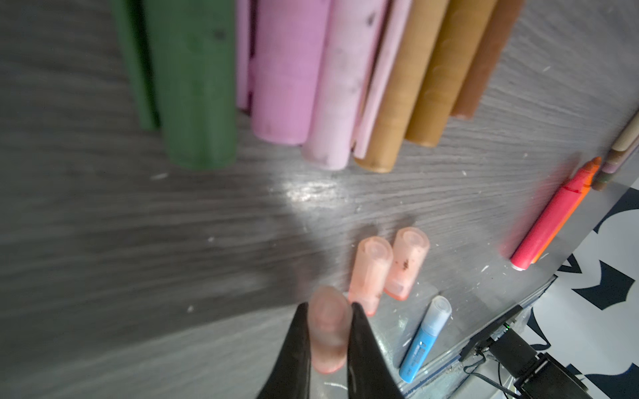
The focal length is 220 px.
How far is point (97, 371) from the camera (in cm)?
6.8
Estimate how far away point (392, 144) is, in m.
0.06
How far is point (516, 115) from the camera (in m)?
0.11
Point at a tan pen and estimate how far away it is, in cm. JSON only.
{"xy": [467, 17], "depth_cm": 5.7}
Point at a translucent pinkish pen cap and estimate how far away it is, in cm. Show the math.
Position in the image: (411, 245)
Endpoints: (390, 296), (418, 228)
Size in the image = √((418 - 390)² + (296 - 228)²) = 74 px
Actual size ≈ 3.7 cm
Depth = focal length × actual size / size in the image = 220 × 3.7 / 74 = 11.0 cm
